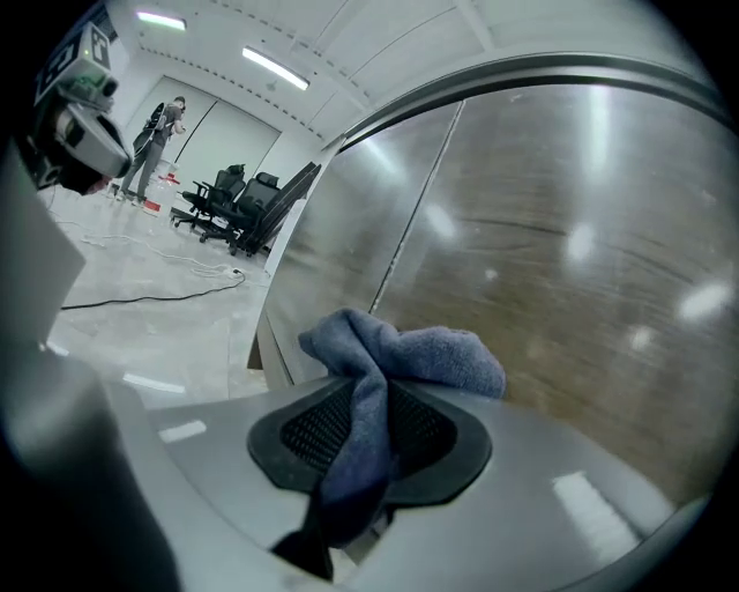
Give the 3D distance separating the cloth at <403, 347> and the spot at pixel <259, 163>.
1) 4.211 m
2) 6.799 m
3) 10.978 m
1)

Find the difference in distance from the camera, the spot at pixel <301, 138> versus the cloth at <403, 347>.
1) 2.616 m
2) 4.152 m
1)

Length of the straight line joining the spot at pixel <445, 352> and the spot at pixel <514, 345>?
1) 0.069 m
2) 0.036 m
2)

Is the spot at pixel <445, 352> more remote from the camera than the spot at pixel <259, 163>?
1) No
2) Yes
1)

